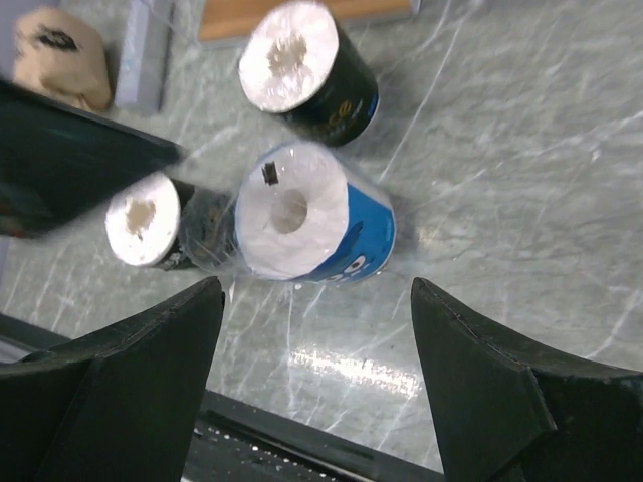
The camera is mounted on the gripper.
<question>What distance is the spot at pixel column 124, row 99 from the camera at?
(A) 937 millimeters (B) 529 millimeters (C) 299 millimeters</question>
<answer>B</answer>
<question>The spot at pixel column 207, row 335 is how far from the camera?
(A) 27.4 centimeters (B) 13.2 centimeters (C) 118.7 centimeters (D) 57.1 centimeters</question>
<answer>B</answer>
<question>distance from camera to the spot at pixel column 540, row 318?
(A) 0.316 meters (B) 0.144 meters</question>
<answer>A</answer>
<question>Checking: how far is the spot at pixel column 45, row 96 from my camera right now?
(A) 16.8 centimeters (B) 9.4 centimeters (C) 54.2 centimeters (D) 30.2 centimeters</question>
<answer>A</answer>
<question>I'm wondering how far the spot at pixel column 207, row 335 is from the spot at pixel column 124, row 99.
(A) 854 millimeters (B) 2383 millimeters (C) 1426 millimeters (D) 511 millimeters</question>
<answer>D</answer>
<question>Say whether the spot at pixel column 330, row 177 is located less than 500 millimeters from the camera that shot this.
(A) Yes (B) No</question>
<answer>A</answer>
